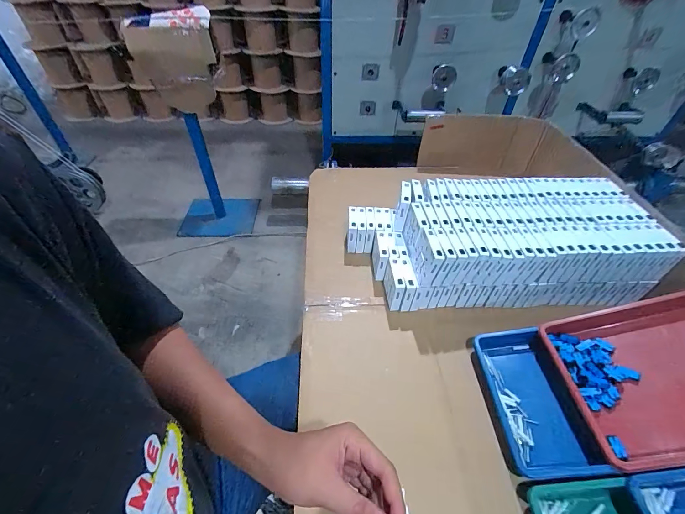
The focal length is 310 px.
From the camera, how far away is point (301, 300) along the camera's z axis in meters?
1.606

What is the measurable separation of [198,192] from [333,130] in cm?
104.7

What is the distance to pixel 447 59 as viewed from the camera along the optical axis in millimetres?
1736

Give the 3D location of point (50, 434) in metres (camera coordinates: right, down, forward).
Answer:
(-0.167, 0.101, 0.179)

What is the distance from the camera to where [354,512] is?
0.880ft

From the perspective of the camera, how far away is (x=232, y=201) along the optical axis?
2.220 metres

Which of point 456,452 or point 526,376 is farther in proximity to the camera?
point 526,376

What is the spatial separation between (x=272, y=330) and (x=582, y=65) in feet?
6.830

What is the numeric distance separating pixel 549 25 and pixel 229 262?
214.3 centimetres

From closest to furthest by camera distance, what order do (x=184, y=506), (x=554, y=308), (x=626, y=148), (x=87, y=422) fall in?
(x=87, y=422) → (x=184, y=506) → (x=554, y=308) → (x=626, y=148)

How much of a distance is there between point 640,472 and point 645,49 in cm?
201.8

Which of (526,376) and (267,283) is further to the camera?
(267,283)

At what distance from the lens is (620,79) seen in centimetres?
165.6

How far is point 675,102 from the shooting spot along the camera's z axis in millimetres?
1702

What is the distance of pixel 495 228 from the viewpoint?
659mm

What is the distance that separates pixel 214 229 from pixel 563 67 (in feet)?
7.060

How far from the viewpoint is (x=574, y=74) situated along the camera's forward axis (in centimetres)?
164.9

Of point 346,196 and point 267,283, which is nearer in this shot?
point 346,196

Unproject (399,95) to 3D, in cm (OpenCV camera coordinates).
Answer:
(32.2, -91.7, 179.0)

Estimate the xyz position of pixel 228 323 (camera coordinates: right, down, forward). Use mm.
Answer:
(-554, 324, 1523)

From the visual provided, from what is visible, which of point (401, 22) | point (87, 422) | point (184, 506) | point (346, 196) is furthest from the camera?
point (401, 22)

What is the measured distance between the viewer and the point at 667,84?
164.2 centimetres

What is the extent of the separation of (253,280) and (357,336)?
1189 millimetres
